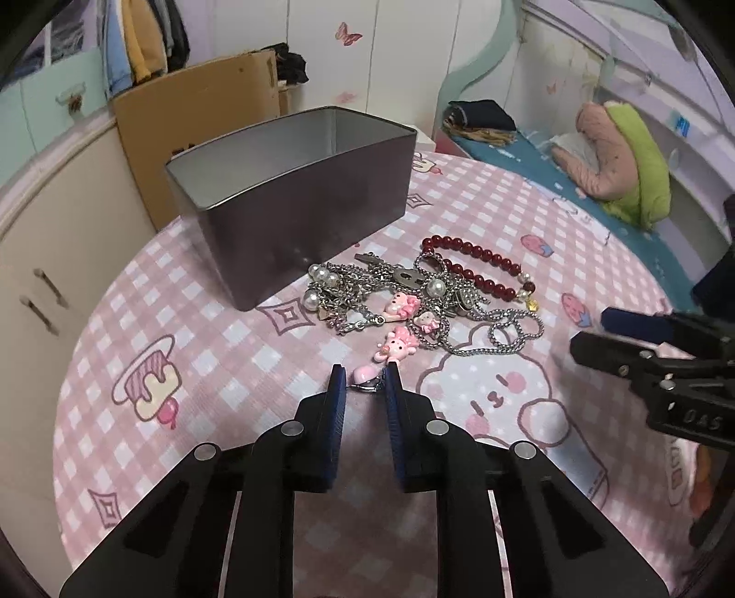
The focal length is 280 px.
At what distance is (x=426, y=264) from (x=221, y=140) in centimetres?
16.3

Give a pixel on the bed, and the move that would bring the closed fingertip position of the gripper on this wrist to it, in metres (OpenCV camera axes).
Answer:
[551, 169], offset (0.938, -0.711, 0.925)

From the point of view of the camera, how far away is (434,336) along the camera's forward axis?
5.76 inches

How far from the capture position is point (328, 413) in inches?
3.41

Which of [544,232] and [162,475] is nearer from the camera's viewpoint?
[162,475]

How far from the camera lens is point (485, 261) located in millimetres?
184

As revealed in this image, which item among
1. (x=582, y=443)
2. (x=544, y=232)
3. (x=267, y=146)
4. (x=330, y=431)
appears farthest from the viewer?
(x=544, y=232)

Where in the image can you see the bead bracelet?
(478,266)

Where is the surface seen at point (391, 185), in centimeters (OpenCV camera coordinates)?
(1.9, -7.9, 17.4)

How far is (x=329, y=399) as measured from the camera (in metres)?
0.095

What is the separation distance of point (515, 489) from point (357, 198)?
158mm

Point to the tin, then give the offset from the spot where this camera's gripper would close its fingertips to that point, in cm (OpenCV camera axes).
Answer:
(294, 202), offset (-3.2, -8.5, -0.4)

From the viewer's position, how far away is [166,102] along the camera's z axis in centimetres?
44.6

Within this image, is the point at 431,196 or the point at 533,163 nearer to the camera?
the point at 431,196

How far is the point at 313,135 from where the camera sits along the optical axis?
0.671ft

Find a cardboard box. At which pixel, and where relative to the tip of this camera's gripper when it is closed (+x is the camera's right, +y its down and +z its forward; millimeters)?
[198, 110], offset (-416, -530, 367)

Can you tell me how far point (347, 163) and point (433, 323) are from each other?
0.094 meters

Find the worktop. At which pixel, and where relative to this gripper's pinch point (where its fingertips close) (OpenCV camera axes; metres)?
[184,330], offset (-0.102, -0.021, 0.008)

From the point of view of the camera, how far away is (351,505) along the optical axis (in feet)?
0.312

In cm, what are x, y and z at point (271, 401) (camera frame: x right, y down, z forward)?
(-4.2, 4.4, 12.1)

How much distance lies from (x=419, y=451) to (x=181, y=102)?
82.6 centimetres

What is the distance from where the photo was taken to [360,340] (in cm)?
14.3
